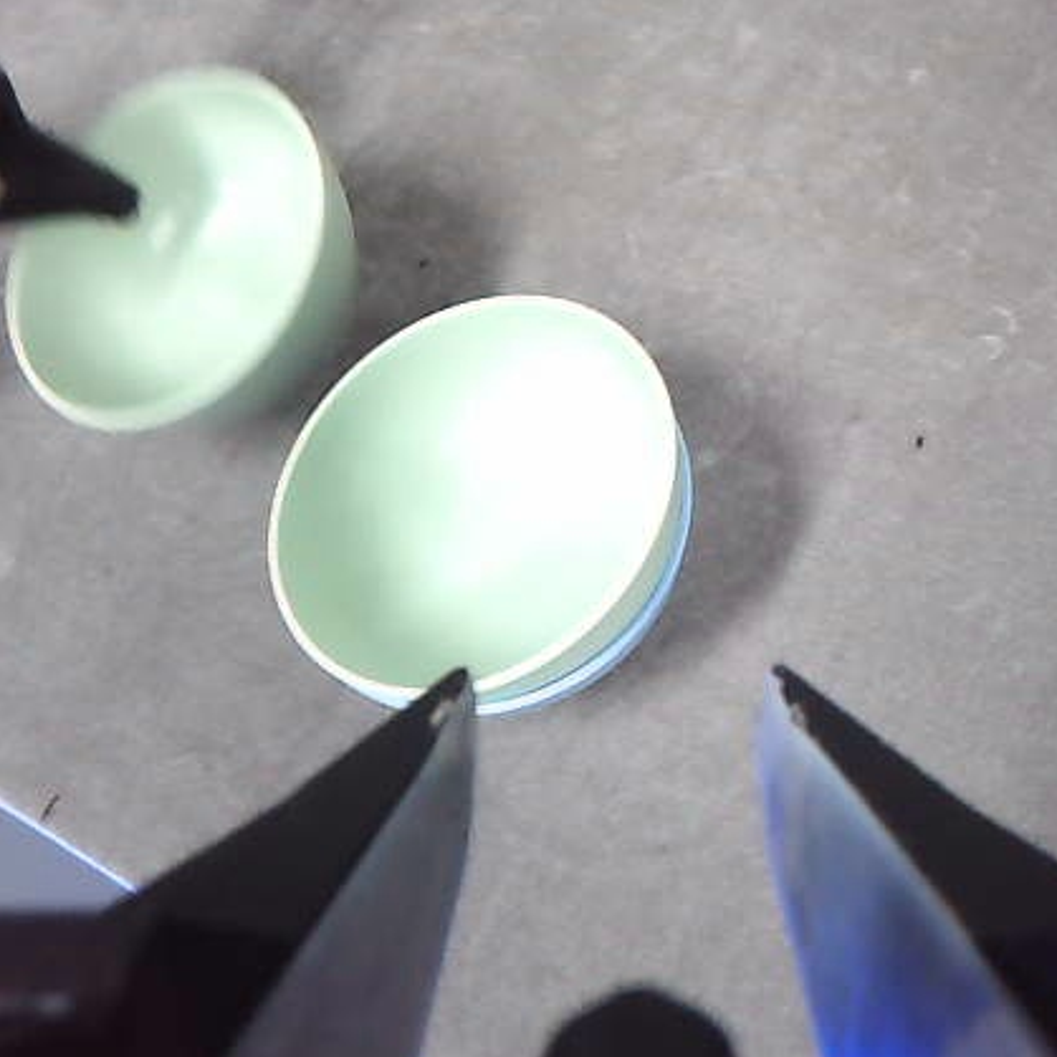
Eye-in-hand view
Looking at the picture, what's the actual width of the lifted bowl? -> It measures about 12.8cm.
